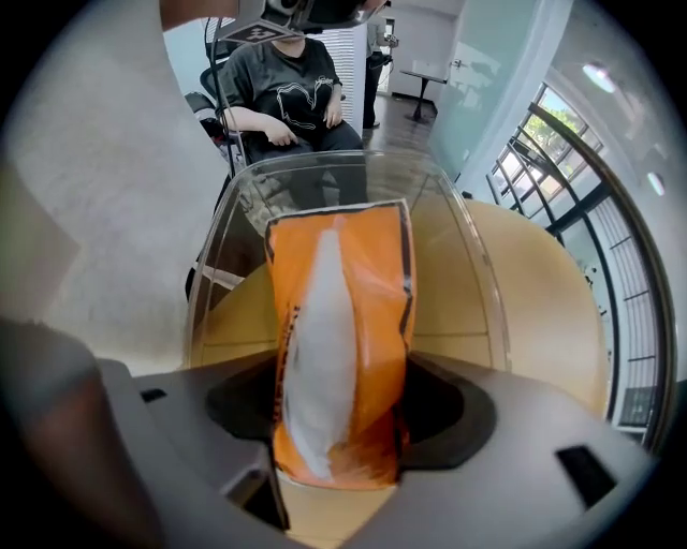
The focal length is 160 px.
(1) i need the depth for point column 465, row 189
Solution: It's roughly 43.3 in from the lens.
